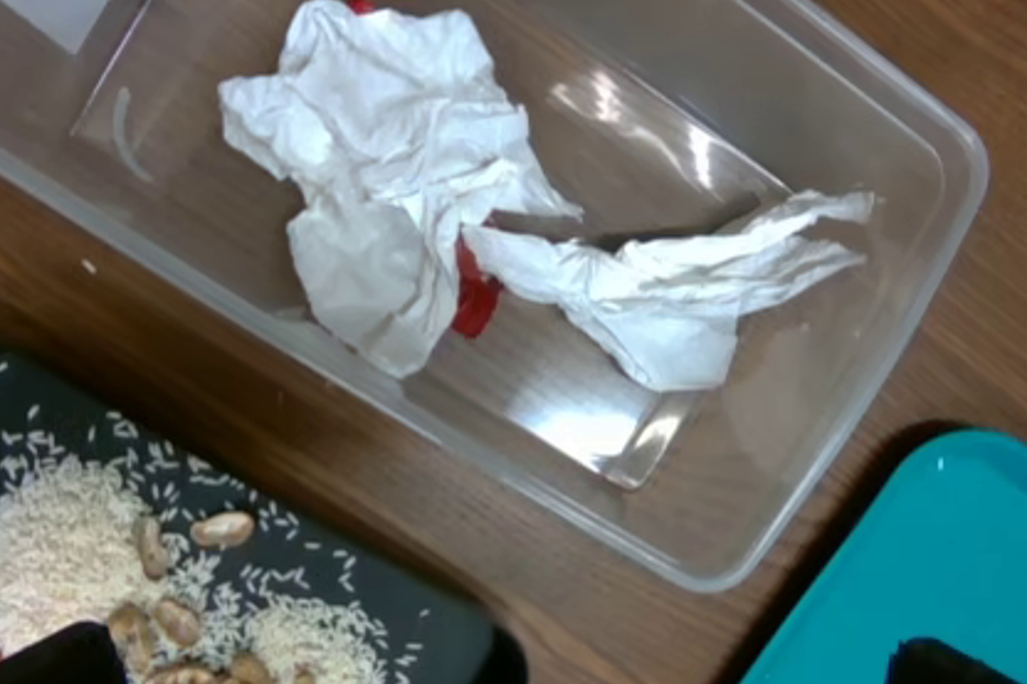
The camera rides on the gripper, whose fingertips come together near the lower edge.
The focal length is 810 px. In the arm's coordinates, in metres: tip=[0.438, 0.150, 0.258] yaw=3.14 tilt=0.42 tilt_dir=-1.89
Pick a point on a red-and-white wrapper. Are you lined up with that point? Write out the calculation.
Red-and-white wrapper: pixel (475, 307)
Spot straight below the gripper: (427, 436)
Gap right in the image ≈ 0.019 m
Gap up in the image ≈ 0.052 m
Image right, in the arm's axes = (cos(yaw), sin(yaw)) = (cos(3.14), sin(3.14)) = (-1.000, 0.002)
Image up, in the arm's axes = (-sin(yaw), cos(yaw)) = (-0.002, -1.000)
Move = gap right · image right + gap up · image up = 0.019 · (-1.000, 0.002) + 0.052 · (-0.002, -1.000) = (-0.019, -0.052) m
Target = tip + move = (0.438, 0.150) + (-0.019, -0.052) = (0.419, 0.098) m
Distance to move = √((-0.019)² + (-0.052)²) = 0.055 m
Lined up (within 0.02 m)? 0.055 ≥ 0.02, so no
